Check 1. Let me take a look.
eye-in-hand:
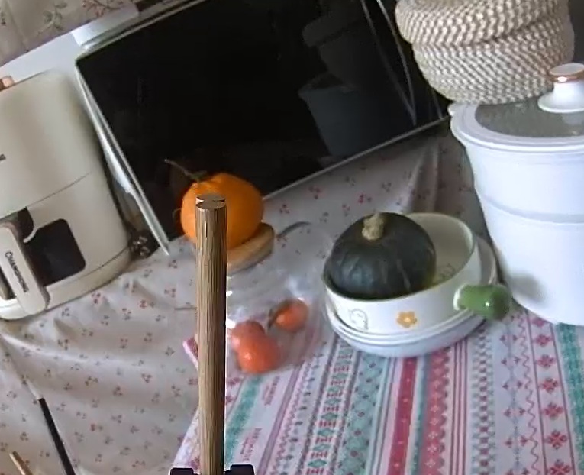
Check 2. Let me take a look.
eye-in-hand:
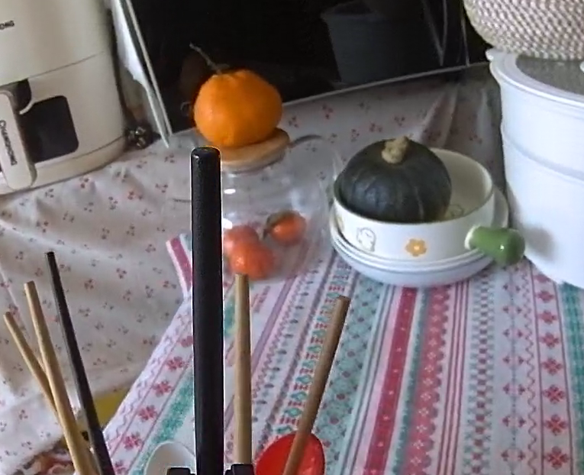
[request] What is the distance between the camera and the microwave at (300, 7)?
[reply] 610 mm.
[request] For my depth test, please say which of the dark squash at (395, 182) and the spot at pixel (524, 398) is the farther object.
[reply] The dark squash at (395, 182).
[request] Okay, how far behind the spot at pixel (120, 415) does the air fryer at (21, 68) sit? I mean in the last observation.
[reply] 162 mm.
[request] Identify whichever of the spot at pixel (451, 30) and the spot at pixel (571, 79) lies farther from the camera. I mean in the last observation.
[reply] The spot at pixel (451, 30).
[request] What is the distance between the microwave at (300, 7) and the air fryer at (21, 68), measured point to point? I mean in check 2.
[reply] 330 mm.
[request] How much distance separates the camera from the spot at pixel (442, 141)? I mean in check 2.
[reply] 758 mm.
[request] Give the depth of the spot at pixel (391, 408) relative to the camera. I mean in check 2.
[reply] 401 mm.
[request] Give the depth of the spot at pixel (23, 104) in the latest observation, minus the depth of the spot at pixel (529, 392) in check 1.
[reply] 182 mm.
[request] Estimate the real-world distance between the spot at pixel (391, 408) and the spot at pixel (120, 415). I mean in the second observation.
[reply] 221 mm.
